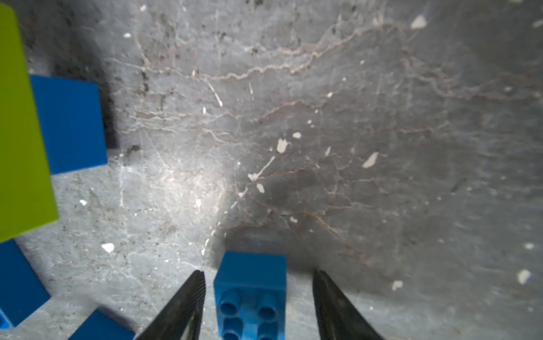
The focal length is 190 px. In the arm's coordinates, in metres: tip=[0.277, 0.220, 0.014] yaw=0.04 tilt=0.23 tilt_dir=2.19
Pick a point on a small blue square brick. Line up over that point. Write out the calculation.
Small blue square brick: pixel (249, 293)
Spot straight below the gripper: (263, 279)
Error right in the image ≈ -0.005 m
Error up in the image ≈ 0.004 m
Image right, in the arm's axes = (cos(yaw), sin(yaw)) = (cos(0.04), sin(0.04)) = (0.999, 0.040)
Image up, in the arm's axes = (-sin(yaw), cos(yaw)) = (-0.040, 0.999)
Move = error right × image right + error up × image up = -0.005 × (0.999, 0.040) + 0.004 × (-0.040, 0.999) = (-0.005, 0.004) m
Target = tip + move = (0.277, 0.220) + (-0.005, 0.004) = (0.272, 0.224) m
Distance to move = √((-0.005)² + 0.004²) = 0.006 m
Lined up before the move (within 0.02 m)? 0.006 < 0.02, so yes
